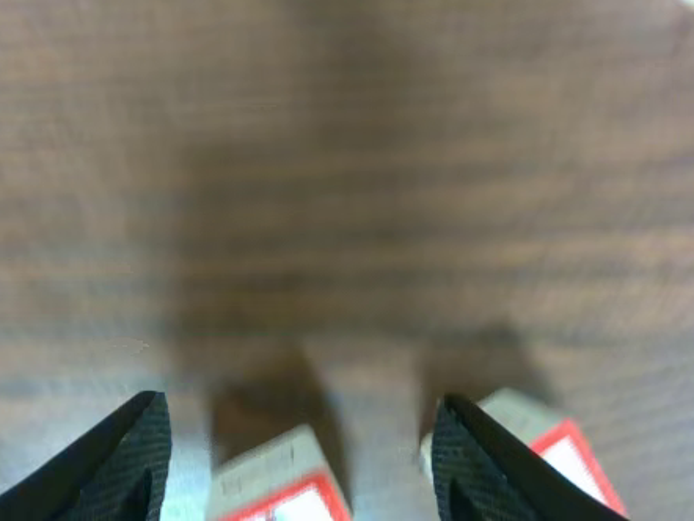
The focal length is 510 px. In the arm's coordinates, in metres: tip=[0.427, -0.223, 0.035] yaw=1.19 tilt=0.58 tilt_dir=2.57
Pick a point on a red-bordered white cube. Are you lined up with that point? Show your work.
Red-bordered white cube: at (273, 487)
Going straight down, the gripper lands at: (275, 380)
Offset right in the image ≈ -0.002 m
Offset up in the image ≈ -0.018 m
Image right, in the arm's axes = (cos(yaw), sin(yaw)) = (cos(1.19), sin(1.19)) = (0.372, 0.928)
Image up, in the arm's axes = (-sin(yaw), cos(yaw)) = (-0.928, 0.372)
Move = offset right × image right + offset up × image up = -0.002 × (0.372, 0.928) + (-0.018) × (-0.928, 0.372) = (0.016, -0.009) m
New position = tip + move = (0.427, -0.223) + (0.016, -0.009) = (0.443, -0.232) m
Length of the move = √(0.016² + (-0.009)²) = 0.018 m
Lined up (within 0.02 m)? 0.018 < 0.02, so yes
